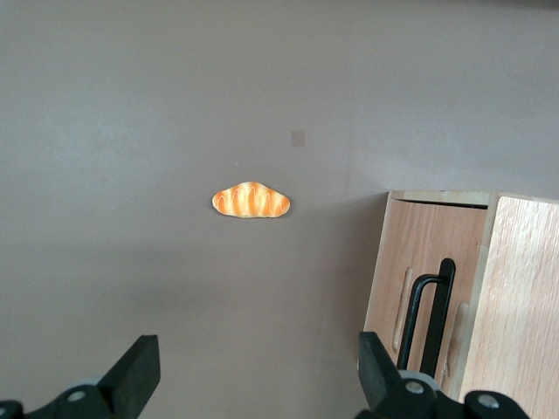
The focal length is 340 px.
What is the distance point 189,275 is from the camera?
0.63 meters

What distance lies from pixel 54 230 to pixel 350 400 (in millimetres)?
640

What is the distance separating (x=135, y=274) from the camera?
0.63m

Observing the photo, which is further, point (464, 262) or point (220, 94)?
point (220, 94)

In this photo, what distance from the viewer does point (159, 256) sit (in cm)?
62.4

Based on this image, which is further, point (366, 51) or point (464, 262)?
point (366, 51)

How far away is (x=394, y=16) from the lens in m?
0.59

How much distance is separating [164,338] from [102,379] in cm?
57.4

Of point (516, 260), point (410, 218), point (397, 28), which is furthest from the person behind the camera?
point (397, 28)

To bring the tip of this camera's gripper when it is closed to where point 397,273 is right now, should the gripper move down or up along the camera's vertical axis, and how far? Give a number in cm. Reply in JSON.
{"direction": "down", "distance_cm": 3.8}

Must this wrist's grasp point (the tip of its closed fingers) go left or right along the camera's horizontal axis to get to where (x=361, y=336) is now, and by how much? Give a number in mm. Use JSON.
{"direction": "right", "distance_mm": 45}

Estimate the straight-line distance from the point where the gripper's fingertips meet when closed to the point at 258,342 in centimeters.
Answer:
50.8

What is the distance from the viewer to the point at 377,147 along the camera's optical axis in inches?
24.14

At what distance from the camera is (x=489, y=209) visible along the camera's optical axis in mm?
303

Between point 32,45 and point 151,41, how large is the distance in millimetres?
210

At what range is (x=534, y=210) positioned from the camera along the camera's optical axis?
0.958 ft

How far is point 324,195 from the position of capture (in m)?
0.62

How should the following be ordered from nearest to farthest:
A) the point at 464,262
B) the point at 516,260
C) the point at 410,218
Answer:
the point at 516,260, the point at 464,262, the point at 410,218

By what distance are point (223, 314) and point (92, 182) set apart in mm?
343

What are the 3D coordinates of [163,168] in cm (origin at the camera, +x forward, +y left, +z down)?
(61.5, 21.5, -8.3)

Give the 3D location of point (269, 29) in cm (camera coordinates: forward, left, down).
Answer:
(59.7, 2.3, -32.9)

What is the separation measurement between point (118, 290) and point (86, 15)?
1.630ft

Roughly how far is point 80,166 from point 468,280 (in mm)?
637

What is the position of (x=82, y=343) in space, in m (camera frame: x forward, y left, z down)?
(0.636, 0.378, 0.244)

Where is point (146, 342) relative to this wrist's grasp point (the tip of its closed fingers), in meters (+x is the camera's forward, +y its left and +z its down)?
(-0.029, 0.042, -0.001)

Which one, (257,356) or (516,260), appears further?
(257,356)

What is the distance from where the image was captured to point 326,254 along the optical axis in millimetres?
625
